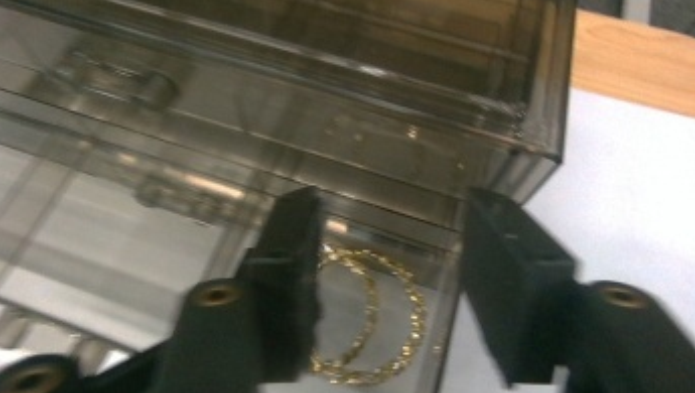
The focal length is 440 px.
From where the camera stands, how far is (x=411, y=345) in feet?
0.577

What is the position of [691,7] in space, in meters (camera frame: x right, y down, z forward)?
(0.885, -0.487, 1.120)

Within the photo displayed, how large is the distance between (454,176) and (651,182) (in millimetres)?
176

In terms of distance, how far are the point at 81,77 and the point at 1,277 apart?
0.114 meters

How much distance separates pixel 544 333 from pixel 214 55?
9.5 centimetres

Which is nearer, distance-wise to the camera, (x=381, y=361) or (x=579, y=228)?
(x=381, y=361)

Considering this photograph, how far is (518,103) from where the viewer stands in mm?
103

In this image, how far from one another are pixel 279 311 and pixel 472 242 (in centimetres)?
4.2

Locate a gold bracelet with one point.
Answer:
[371,317]

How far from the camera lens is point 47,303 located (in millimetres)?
178

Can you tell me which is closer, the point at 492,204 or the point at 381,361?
the point at 492,204

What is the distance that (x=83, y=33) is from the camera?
0.117 meters

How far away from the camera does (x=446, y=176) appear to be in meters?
0.099

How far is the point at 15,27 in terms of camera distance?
0.125m

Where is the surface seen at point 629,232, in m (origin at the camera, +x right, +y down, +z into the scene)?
(0.132, 0.017, 0.204)

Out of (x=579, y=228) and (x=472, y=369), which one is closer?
(x=472, y=369)

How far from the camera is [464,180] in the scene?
0.318 feet

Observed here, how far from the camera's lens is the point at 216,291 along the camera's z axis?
7.0 centimetres
